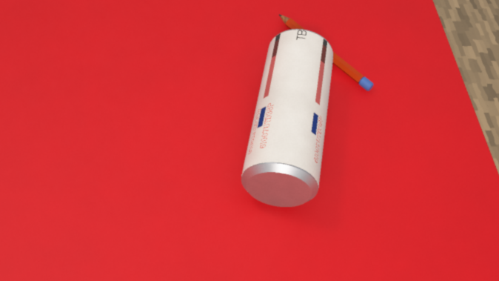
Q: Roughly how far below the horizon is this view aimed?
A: about 55°
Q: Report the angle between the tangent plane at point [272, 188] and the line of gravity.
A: about 0°
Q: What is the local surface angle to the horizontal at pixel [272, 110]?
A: about 35°
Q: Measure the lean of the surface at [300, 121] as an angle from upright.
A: about 80°
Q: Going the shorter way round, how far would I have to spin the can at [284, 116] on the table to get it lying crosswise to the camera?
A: about 80°
